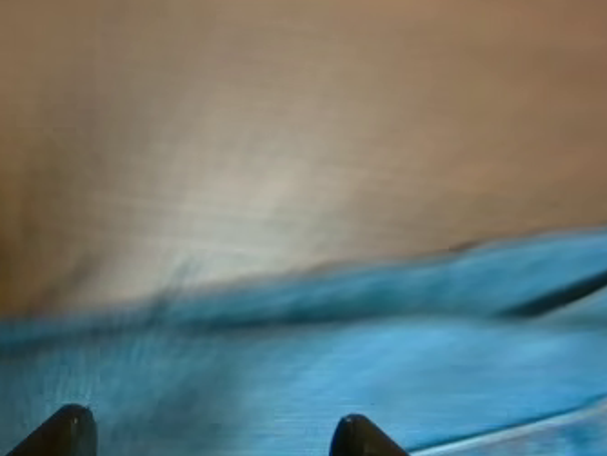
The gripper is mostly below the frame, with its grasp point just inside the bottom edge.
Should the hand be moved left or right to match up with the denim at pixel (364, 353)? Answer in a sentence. With the gripper as reference, the denim at pixel (364, 353) sits to the right.
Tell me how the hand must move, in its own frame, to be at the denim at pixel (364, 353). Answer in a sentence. The fingertips will meet the denim at pixel (364, 353) after a gripper-frame move of 2.0 inches to the right, 2.2 inches down and 3.7 inches forward.
